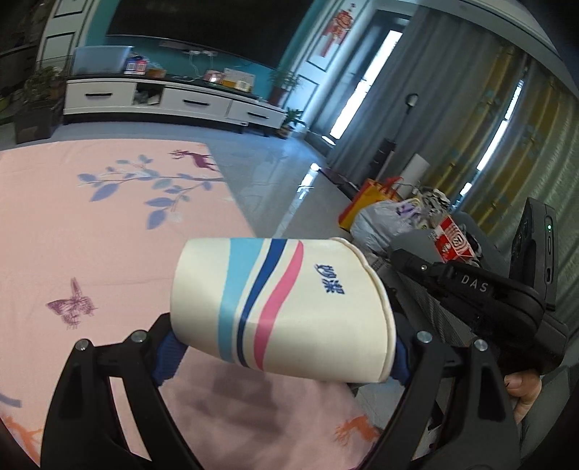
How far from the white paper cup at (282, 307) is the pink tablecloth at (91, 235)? Close to 28.2 centimeters.
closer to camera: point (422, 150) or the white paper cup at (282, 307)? Closer: the white paper cup at (282, 307)
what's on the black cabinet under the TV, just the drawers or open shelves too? The cabinet is white, not black; it has drawers and an open shelf.
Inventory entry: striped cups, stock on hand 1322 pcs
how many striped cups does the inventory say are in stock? The inventory lists 1322 pcs in stock.
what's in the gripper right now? It's holding a cream, cup-like object with coloured stripes.
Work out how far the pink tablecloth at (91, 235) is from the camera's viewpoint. It's roughly 20.9 centimeters from the lens.
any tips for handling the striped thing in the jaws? Grip gently so the sides don't get crushed.
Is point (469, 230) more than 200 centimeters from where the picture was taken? no
